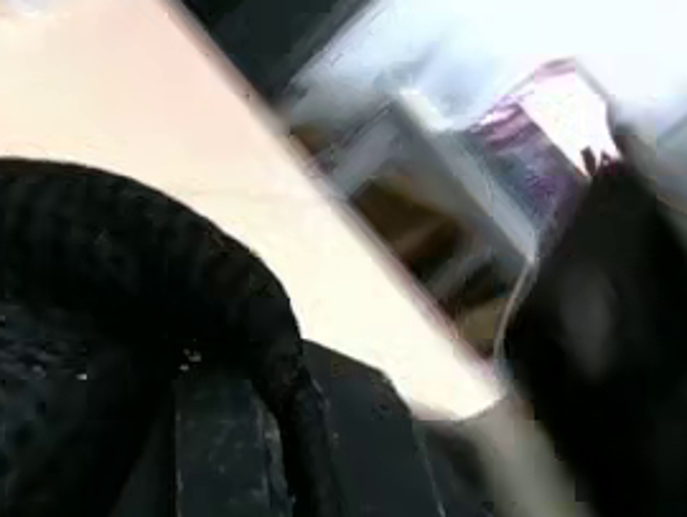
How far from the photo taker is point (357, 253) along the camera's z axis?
68.0cm

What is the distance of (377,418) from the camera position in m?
0.077

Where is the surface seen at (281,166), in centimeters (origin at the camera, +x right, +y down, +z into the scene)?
(-4.3, -6.2, 68.5)

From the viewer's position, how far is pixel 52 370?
0.278ft

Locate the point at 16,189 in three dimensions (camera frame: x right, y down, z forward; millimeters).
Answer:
(-32, -7, 96)

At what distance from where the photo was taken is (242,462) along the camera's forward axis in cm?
6.9

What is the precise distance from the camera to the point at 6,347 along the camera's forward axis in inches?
3.33

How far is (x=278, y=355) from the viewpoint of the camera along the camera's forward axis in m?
0.081

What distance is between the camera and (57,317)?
0.091m

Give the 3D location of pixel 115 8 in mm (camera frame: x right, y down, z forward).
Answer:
(-150, -165, 654)

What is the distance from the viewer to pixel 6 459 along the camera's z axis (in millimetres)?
77

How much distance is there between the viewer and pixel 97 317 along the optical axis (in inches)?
3.65
